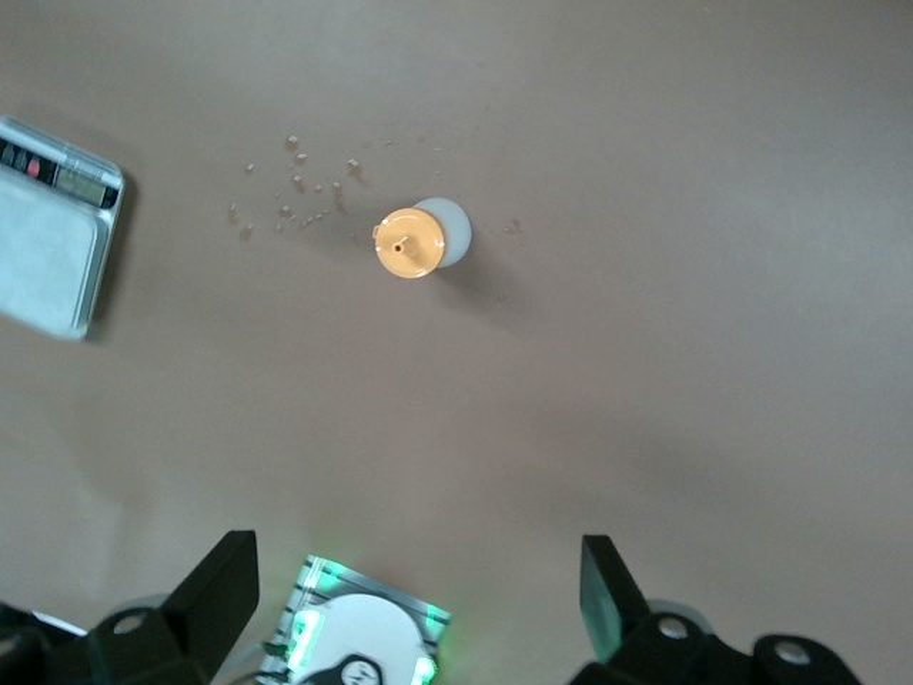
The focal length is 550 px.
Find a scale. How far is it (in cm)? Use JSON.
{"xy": [52, 229], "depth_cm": 57.5}
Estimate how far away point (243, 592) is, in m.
0.143
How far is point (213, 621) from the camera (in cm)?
12.3
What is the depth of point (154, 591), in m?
0.725
